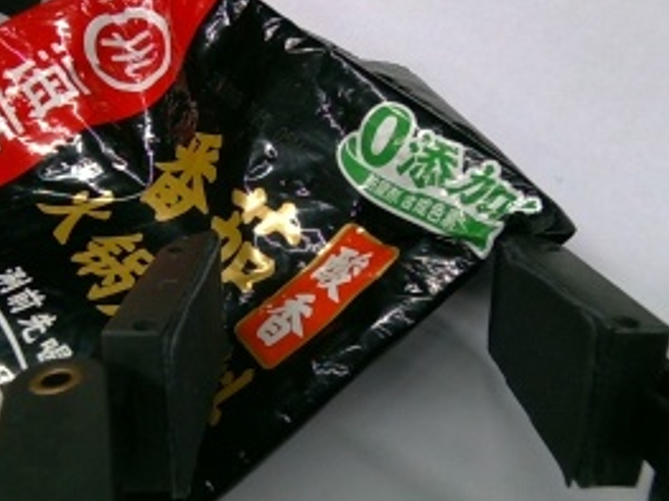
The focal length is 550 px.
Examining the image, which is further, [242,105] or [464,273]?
[242,105]

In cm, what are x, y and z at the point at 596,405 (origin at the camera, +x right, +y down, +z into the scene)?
(3.1, 1.9, 6.8)

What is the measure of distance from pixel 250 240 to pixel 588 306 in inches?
2.65

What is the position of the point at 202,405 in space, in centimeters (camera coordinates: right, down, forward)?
(-1.8, 2.1, 7.6)

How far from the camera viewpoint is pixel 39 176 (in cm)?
13.2

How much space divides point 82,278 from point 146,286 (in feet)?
0.158

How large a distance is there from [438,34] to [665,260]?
0.092m

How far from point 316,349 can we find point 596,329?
0.046 m

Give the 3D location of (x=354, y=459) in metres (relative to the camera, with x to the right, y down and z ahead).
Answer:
(0.004, 0.039, 0.106)

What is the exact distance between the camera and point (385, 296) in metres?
0.098

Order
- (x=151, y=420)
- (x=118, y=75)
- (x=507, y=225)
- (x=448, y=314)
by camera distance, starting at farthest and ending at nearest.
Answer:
(x=118, y=75)
(x=448, y=314)
(x=507, y=225)
(x=151, y=420)

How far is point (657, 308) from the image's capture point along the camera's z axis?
0.378ft

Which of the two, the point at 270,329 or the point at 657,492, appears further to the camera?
the point at 270,329

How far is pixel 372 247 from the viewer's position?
0.104 m

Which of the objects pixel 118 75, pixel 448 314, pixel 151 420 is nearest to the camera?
pixel 151 420

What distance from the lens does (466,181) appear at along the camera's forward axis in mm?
102

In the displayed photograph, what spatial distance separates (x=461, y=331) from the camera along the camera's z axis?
11.7 cm

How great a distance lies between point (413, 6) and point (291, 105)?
0.263ft

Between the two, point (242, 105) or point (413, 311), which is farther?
point (242, 105)

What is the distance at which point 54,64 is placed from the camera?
0.142 m

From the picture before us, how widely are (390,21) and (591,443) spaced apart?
0.143 m

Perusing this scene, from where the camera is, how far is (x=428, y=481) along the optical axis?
102 mm

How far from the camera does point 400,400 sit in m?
0.111
